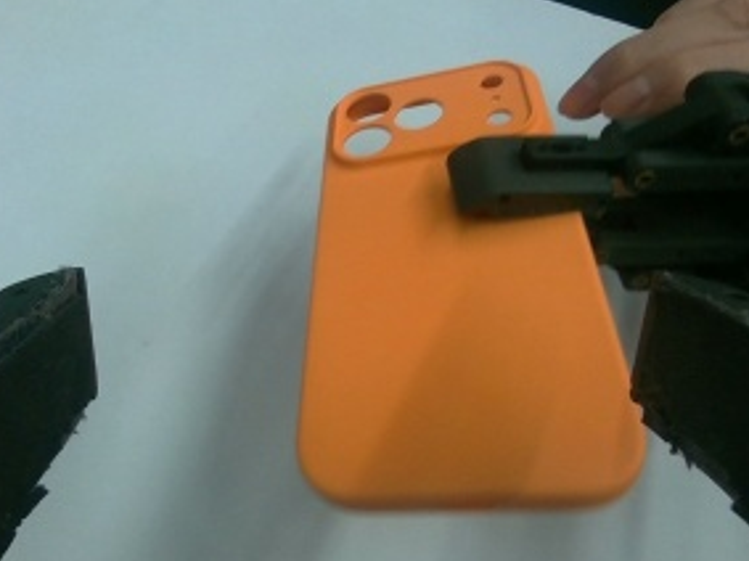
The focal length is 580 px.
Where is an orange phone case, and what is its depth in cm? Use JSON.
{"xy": [453, 295], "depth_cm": 14.0}
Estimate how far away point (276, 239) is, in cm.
26.7
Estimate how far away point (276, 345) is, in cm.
23.4
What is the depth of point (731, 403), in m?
0.073
